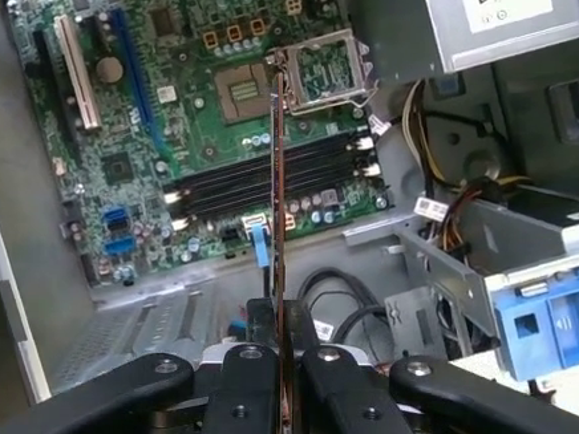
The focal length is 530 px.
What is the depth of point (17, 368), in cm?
25.7
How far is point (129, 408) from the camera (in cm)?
9.7
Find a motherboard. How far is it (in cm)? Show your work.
Position in the image: (150, 61)
Opposite edges: (41, 131), (365, 51)
Apparent span = √((365 − 41)² + (131 − 51)²) = 334 px
True span ≈ 24.8 cm
Distance from the camera = focal length × true span ÷ apparent span = 530 × 24.8 ÷ 334 = 39.4 cm
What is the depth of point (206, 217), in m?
0.402
